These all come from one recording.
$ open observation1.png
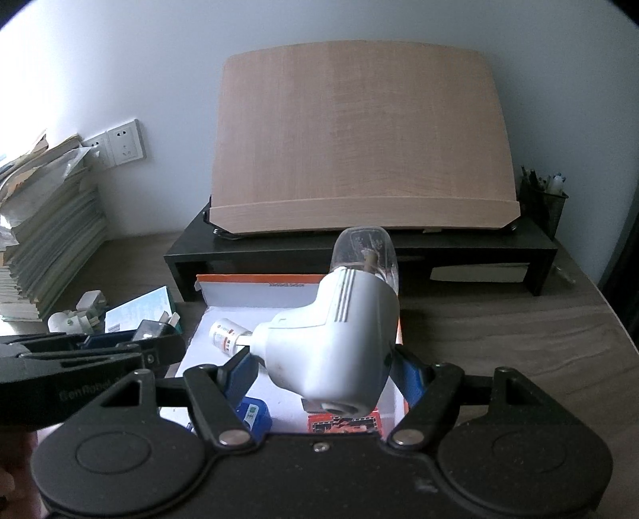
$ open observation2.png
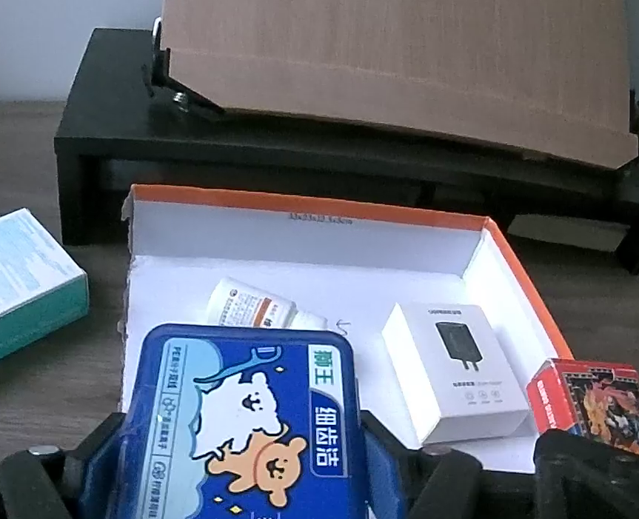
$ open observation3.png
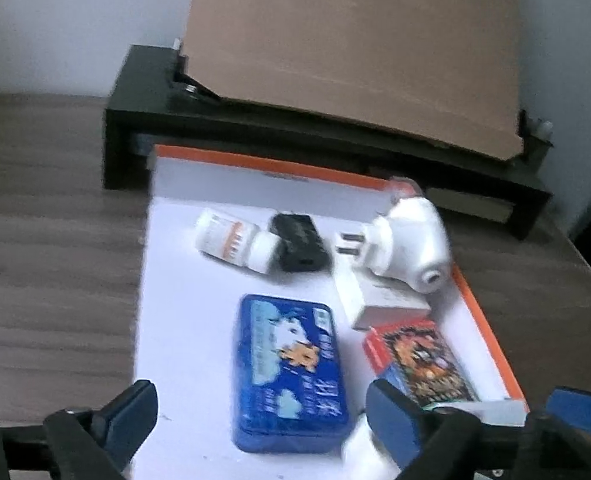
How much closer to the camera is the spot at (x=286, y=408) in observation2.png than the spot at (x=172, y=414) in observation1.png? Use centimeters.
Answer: 8.9 centimeters.
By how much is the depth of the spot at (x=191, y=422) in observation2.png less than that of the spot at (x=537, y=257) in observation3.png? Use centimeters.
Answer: 36.7 centimeters.
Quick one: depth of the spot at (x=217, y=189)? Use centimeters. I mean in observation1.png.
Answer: 34.1 centimeters.
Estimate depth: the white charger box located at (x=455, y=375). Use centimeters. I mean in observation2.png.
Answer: 26.4 centimeters.
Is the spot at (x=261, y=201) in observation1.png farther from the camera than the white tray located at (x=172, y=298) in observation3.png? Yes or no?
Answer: Yes.
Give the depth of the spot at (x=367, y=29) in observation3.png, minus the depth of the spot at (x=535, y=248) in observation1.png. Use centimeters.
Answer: 11.4 centimeters.
